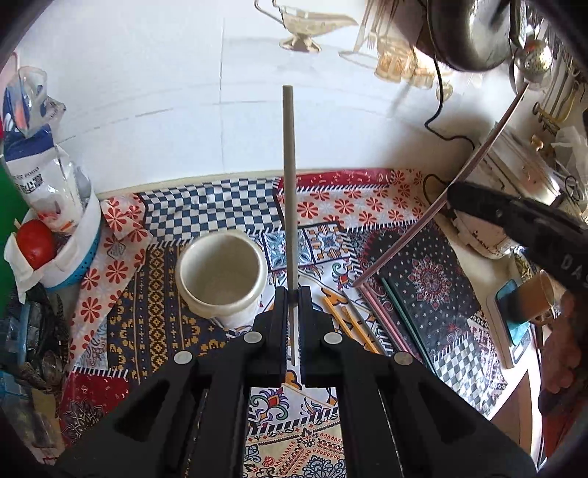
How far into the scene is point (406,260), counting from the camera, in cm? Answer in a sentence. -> Point (406,260) sits about 36.8 cm away.
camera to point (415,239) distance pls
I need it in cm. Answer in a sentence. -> It's 40.3 cm away.
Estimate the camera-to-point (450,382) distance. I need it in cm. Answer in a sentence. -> That's 24.2 cm.
